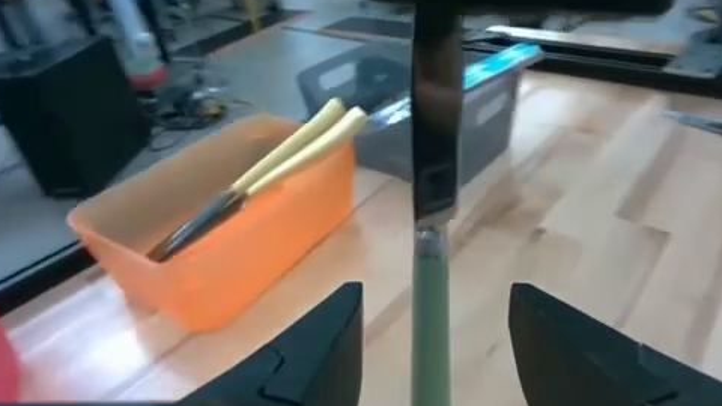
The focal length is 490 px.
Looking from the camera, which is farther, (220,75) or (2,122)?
(220,75)

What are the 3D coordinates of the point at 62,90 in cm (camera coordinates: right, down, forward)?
(-126.8, -47.7, 216.5)

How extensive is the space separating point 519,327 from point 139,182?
0.354 meters

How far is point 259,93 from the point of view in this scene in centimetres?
332.9

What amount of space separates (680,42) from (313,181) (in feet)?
1.879

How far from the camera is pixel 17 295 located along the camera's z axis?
0.371 meters

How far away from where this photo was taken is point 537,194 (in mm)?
412

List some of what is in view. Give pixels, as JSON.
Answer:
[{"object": "green-handled knife", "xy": [430, 321]}]

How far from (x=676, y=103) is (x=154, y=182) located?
21.33 inches

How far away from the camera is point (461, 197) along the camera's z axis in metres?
0.422

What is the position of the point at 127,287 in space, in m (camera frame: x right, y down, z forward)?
(-0.165, 0.060, 0.353)

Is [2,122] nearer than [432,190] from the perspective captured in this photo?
No

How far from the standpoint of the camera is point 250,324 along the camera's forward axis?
32.8 centimetres

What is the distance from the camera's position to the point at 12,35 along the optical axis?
2.589 m

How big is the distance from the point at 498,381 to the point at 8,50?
2957 millimetres

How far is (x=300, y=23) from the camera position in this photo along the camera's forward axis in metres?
4.802

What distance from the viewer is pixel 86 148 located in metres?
2.284
